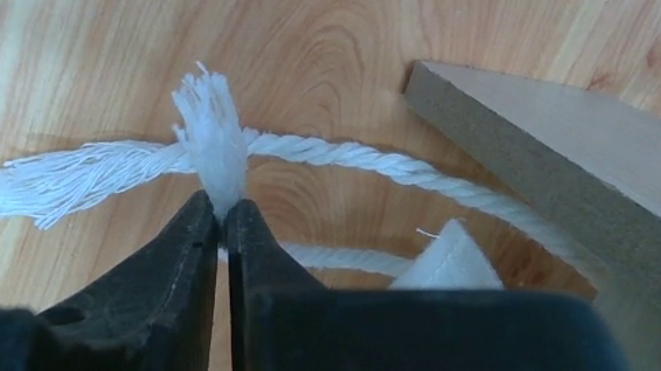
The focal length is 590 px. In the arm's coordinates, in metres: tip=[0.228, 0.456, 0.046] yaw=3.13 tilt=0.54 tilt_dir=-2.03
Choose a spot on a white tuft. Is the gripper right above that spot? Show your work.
White tuft: pixel (216, 162)
Where the gripper would land: (205, 164)
Gap right in the image ≈ -0.001 m
Gap up in the image ≈ 0.013 m
Image right, in the arm's axes = (cos(yaw), sin(yaw)) = (cos(3.13), sin(3.13)) = (-1.000, 0.012)
Image up, in the arm's axes = (-sin(yaw), cos(yaw)) = (-0.012, -1.000)
Move = gap right * image right + gap up * image up = -0.001 * (-1.000, 0.012) + 0.013 * (-0.012, -1.000) = (0.001, -0.013) m
New position = tip + move = (0.228, 0.456) + (0.001, -0.013) = (0.229, 0.443) m
Distance to move = sqrt(0.001^2 + (-0.013)^2) = 0.013 m
Lined up (within 0.02 m)? 0.013 < 0.02, so yes
